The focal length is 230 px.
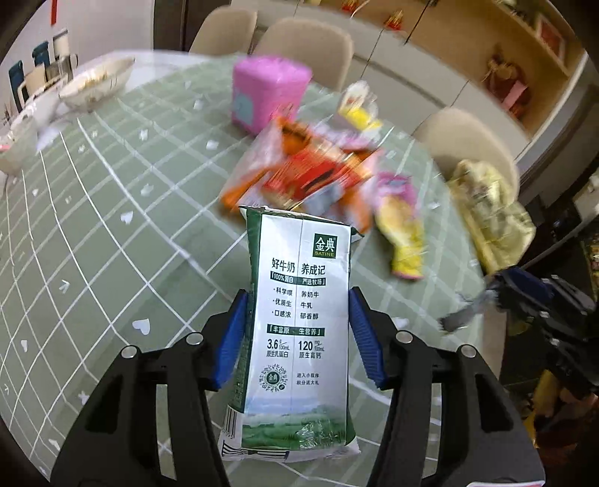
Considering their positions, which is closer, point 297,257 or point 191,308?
point 297,257

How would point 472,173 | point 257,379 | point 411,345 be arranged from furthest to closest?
point 472,173 > point 257,379 > point 411,345

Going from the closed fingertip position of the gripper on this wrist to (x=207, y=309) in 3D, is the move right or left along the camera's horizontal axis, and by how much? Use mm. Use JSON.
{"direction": "left", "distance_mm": 71}

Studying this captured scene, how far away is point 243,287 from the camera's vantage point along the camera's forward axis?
0.183m

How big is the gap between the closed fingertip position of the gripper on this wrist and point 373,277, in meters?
0.115

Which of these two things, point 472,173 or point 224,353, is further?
point 472,173

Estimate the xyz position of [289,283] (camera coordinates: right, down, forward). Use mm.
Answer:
(-4, 22, 114)

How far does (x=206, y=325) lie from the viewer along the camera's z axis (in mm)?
86

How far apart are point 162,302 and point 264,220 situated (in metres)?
0.114

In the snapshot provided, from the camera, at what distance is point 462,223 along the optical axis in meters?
0.305

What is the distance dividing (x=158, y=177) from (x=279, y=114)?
162 mm

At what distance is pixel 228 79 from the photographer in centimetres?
35.6

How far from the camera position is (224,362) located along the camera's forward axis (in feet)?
0.242

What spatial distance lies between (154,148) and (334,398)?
30.8 cm

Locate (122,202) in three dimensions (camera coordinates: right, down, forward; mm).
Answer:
(-182, -38, 187)

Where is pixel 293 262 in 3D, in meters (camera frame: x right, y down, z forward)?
(-0.002, 0.012, 0.119)

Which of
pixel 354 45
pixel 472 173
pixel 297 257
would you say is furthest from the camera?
pixel 354 45

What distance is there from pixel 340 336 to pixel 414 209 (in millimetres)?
203

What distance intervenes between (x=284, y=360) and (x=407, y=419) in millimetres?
67

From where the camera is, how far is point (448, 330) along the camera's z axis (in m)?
0.139

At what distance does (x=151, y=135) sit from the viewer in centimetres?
24.2

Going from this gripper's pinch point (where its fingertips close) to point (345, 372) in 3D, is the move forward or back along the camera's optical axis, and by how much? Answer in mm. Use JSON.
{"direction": "back", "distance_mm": 30}

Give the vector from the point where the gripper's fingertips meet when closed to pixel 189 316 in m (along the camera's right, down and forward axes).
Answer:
(-0.084, 0.026, 0.028)

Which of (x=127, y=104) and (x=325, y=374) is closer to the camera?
(x=325, y=374)

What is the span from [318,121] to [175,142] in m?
0.220

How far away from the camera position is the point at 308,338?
0.105 metres

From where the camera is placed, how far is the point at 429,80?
27.06 inches
